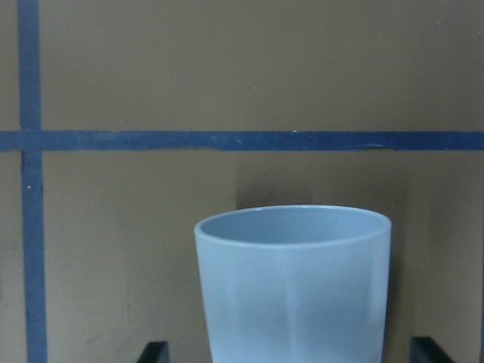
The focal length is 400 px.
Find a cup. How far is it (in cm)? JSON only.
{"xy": [294, 276], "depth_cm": 13.5}
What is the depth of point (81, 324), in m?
0.198
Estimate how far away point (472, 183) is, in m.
0.208
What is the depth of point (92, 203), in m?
0.195
